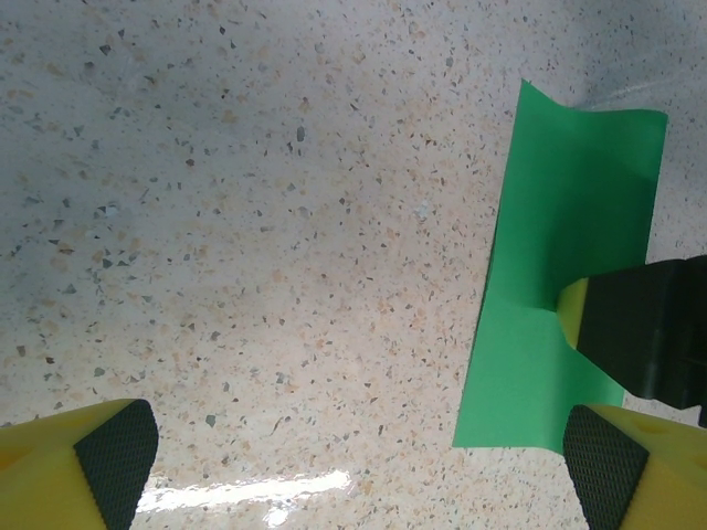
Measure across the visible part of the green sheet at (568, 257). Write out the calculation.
Real size ≈ 19.7 cm
Edges: (532, 446), (596, 113)
Size in the image = √((596 − 532)² + (446 − 113)²) = 339 px
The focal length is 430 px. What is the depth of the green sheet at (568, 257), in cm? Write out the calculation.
Distance = focal length × real size / size in the image = 430 × 19.7 / 339 = 25.0 cm
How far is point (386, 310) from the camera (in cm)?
18.2
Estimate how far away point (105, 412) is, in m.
0.081
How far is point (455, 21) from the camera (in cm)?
19.6
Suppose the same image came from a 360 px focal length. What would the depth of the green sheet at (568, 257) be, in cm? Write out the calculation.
Distance = focal length × real size / size in the image = 360 × 19.7 / 339 = 20.9 cm
